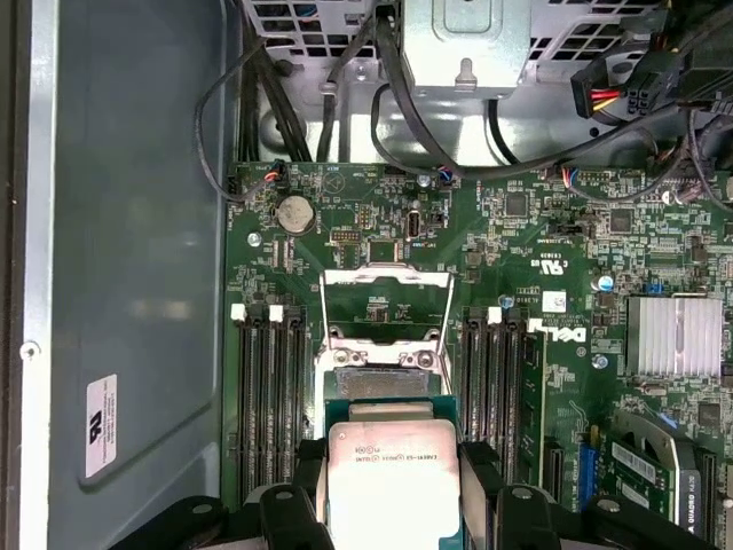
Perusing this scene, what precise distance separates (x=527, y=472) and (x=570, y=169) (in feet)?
0.524

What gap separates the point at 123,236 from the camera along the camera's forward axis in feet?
0.509

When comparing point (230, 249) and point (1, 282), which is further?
point (230, 249)

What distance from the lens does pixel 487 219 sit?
25.3 centimetres

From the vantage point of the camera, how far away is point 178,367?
0.674ft

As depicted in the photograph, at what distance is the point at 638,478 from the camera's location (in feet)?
0.658

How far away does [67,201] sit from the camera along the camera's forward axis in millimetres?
124

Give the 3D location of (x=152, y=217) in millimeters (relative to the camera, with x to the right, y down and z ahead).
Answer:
(-84, -25, 176)

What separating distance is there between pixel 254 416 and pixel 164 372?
75 mm

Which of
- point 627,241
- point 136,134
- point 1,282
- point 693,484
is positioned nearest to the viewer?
point 1,282

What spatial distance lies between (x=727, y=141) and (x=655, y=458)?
0.598ft

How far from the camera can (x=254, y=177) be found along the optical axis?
0.841ft

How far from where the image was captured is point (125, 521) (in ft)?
0.540

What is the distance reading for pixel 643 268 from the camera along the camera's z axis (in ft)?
0.819

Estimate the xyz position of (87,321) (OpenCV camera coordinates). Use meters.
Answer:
(-0.086, 0.013, 0.138)

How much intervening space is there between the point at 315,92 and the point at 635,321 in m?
0.224

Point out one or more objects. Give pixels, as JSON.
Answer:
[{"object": "cpu cover", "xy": [385, 275]}]
